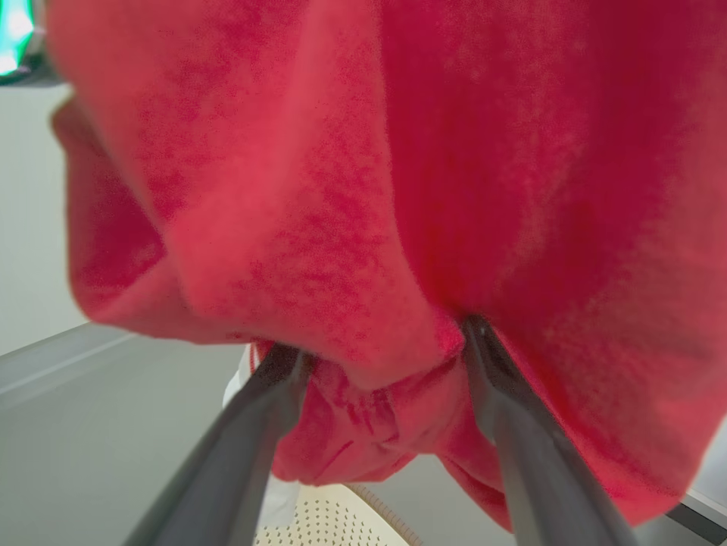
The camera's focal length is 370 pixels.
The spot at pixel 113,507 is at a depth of 51.9 centimetres.
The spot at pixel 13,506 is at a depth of 44.5 centimetres.
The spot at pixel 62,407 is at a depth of 61.3 centimetres.
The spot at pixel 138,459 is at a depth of 58.0 centimetres.
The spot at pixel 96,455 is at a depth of 56.3 centimetres.
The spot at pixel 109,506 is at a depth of 51.6 centimetres.
